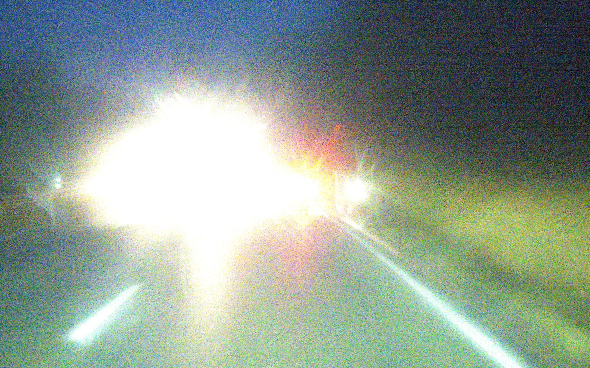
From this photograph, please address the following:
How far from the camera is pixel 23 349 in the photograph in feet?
28.3

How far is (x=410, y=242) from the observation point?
18564 millimetres

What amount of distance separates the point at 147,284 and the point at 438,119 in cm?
3392

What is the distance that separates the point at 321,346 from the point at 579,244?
6603 millimetres

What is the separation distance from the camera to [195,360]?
27.1 ft

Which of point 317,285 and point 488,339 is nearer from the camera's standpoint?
point 488,339

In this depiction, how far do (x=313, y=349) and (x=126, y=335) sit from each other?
170 cm

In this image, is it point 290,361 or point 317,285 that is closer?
point 290,361

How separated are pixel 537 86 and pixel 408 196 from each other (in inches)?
236

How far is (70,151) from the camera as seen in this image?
30.7 meters

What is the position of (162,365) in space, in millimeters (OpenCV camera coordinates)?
(-996, 1404, 8035)

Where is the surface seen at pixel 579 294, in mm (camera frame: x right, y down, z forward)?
(3086, 1225, 11352)

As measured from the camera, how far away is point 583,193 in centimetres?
1697

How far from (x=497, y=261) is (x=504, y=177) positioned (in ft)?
33.1

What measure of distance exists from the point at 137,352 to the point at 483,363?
281cm

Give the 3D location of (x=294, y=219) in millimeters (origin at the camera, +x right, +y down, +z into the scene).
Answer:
(25, 921, 25165)

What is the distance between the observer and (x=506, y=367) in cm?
810

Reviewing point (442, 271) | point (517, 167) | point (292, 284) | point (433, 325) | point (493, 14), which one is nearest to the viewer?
point (433, 325)

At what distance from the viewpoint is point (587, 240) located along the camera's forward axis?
14.0 m

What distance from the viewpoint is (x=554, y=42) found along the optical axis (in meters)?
25.8

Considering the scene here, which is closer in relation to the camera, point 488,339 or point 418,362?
point 418,362

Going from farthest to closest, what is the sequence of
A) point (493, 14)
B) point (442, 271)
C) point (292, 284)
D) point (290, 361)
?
1. point (493, 14)
2. point (442, 271)
3. point (292, 284)
4. point (290, 361)

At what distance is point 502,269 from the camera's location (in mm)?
14874
